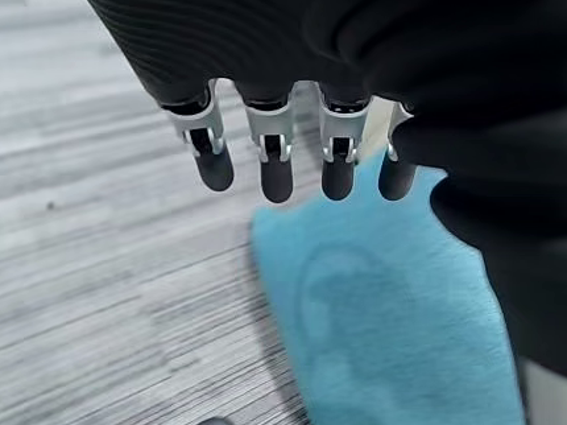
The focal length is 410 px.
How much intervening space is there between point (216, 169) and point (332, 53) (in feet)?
0.353

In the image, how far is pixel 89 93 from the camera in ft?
2.556

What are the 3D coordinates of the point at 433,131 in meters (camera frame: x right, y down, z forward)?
(0.024, -0.013, 0.067)

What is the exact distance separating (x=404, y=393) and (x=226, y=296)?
0.311 metres

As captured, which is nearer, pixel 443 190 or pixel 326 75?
pixel 443 190

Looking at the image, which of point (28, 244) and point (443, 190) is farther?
point (28, 244)

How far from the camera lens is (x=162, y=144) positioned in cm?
75.4

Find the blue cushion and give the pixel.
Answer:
(390,330)

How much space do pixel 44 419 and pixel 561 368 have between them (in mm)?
626

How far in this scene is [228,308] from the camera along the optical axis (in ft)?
2.055

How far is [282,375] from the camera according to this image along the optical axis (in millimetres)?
594

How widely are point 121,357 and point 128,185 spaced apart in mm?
270

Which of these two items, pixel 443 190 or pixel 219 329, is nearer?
pixel 443 190

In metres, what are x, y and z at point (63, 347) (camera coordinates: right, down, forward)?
(-0.290, 0.182, 0.568)

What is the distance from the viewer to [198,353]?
59.0 cm

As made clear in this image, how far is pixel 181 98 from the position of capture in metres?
0.123

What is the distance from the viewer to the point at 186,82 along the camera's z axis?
0.111 meters

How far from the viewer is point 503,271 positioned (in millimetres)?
64
